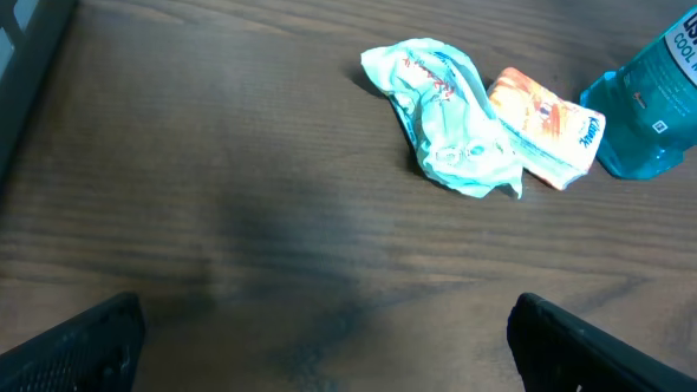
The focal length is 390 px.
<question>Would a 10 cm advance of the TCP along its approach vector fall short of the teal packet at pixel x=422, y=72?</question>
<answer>Yes</answer>
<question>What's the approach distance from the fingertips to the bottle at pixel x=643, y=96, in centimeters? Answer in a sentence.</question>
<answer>Projected onto the approach axis, the distance from the fingertips to the bottle at pixel x=643, y=96 comes to 16.7 cm.</answer>
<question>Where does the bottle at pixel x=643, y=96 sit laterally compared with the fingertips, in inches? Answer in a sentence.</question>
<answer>Centering the tool tip on the bottle at pixel x=643, y=96 calls for a sideways translation of 8.0 in right.</answer>
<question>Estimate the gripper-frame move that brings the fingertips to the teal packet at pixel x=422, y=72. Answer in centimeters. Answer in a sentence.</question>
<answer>The fingertips will meet the teal packet at pixel x=422, y=72 after a gripper-frame move of 6.0 cm right, 3.0 cm up and 15.9 cm forward.</answer>
